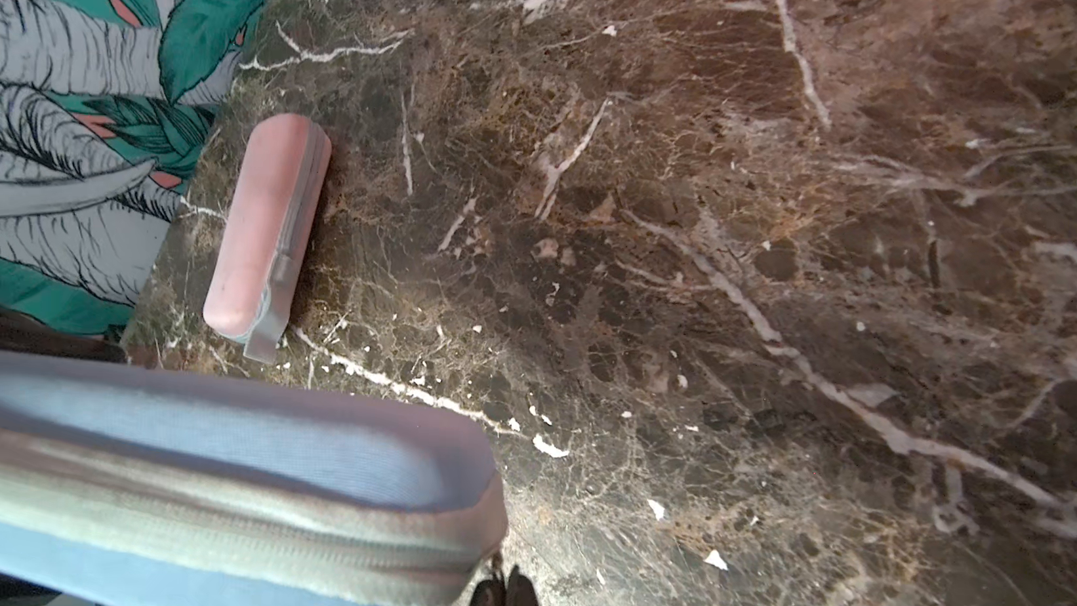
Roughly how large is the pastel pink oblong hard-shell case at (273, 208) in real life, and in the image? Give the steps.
Physical span ≈ 17.2 cm
Opposite edges: (238, 340), (298, 115)
Apparent span = √((298 − 238)² + (340 − 115)²) = 233 px
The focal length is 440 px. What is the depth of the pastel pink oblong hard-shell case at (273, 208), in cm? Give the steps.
Distance = focal length × physical span / apparent span = 440 × 17.2 / 233 = 32.5 cm
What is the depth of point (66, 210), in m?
0.503
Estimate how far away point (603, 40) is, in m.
0.256
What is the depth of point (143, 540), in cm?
7.9
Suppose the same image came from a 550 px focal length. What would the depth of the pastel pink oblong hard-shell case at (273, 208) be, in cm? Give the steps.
Distance = focal length × physical span / apparent span = 550 × 17.2 / 233 = 40.6 cm
